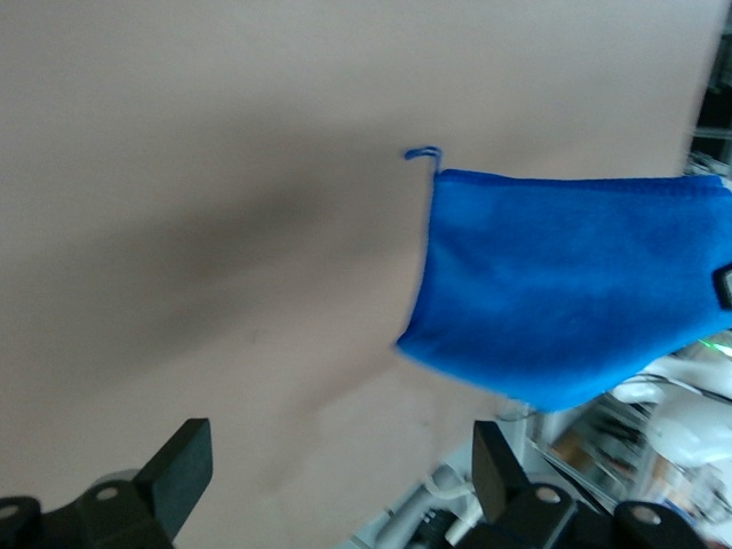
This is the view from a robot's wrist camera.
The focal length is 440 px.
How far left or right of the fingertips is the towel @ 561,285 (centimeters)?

16.5 cm to the right

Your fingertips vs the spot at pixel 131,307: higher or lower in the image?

lower

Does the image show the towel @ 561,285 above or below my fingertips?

above

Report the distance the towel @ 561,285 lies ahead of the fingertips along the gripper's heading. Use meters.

0.199 m

